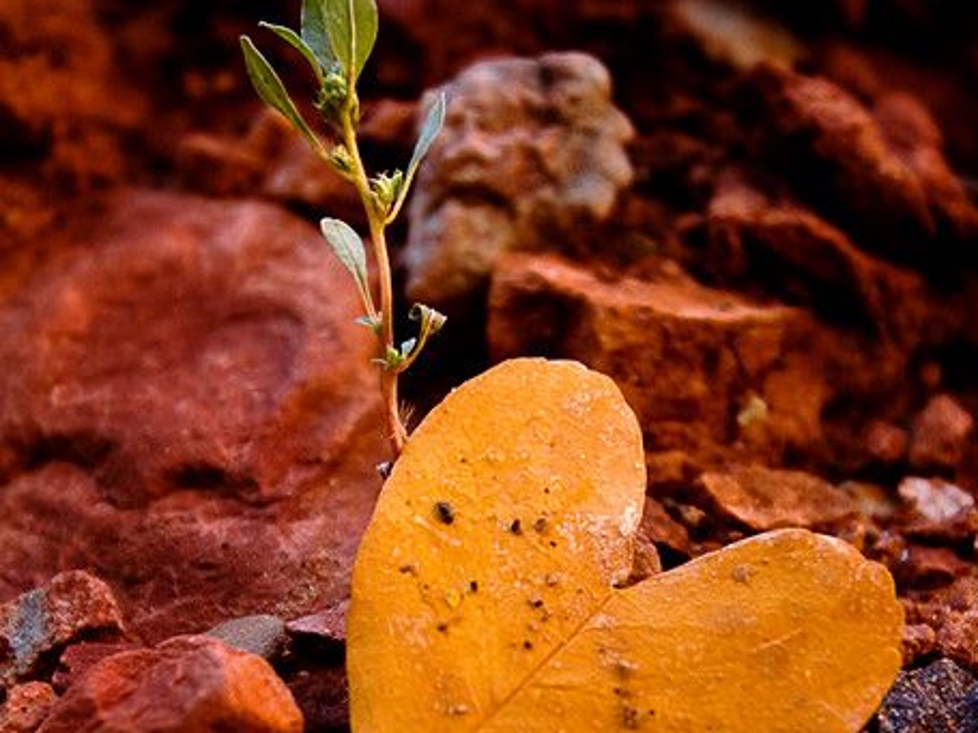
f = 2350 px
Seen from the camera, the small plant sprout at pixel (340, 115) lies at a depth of 22.8 centimeters.
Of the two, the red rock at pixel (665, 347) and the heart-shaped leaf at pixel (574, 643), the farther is the red rock.
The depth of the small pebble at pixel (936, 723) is 22.6 centimeters.
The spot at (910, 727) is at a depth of 22.5 centimeters.
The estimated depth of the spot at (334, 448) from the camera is 25.6 centimeters.
